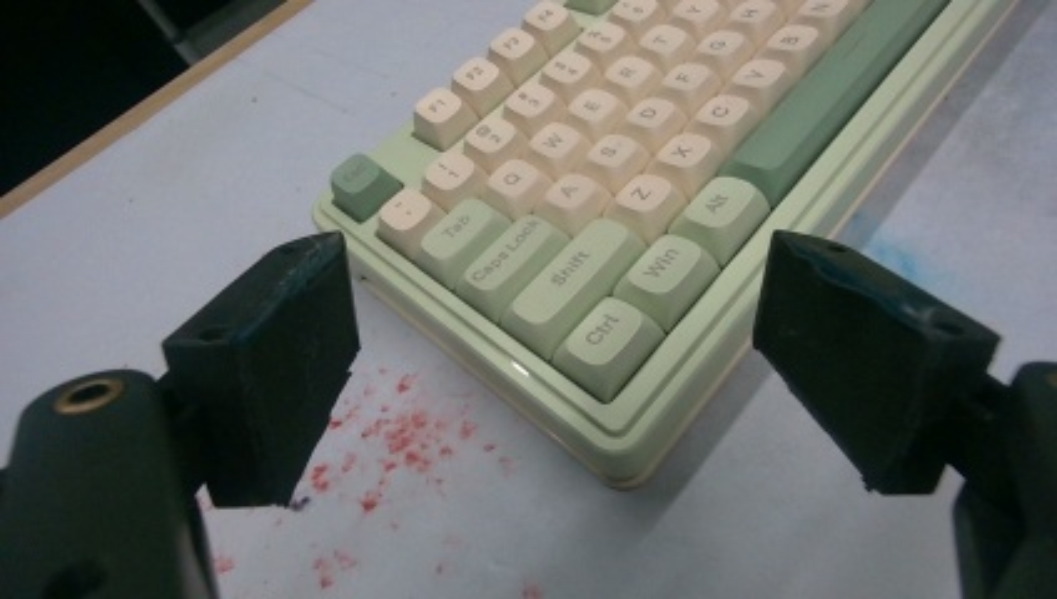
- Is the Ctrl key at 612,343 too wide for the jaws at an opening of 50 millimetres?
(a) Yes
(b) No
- b
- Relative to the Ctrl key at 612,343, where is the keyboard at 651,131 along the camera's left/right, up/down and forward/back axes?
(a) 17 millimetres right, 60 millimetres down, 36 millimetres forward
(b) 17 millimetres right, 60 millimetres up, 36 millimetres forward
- b
